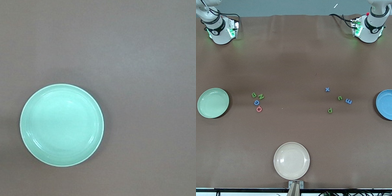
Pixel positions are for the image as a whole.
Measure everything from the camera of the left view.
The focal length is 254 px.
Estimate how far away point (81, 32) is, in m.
0.588
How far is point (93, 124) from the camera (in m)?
0.609
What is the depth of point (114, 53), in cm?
59.1
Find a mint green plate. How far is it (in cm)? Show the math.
Position in the image: (61, 125)
Opposite edges: (32, 95), (91, 155)
Span in the image = √((91 − 32)² + (155 − 95)²) = 84 px
Physical span ≈ 19.9 cm
Distance = focal length × physical span ÷ span in the image = 254 × 19.9 ÷ 84 = 60.2 cm
